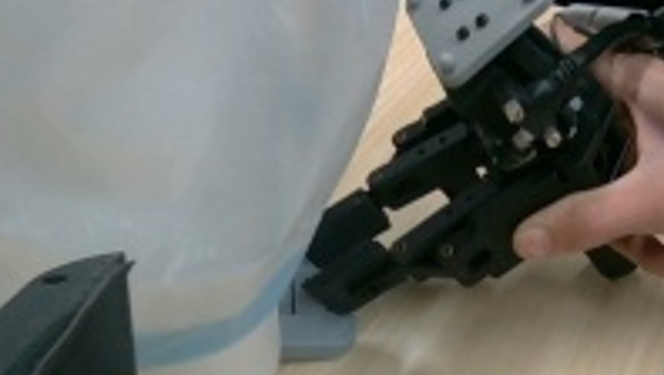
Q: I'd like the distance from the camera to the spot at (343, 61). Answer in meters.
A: 0.188 m
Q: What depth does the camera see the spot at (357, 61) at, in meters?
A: 0.190 m
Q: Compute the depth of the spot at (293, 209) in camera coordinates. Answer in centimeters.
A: 20.4 cm
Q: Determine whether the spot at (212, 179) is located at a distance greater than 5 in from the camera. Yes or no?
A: Yes
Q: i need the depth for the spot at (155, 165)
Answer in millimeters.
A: 172 mm
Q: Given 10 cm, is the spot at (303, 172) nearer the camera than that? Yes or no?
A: No
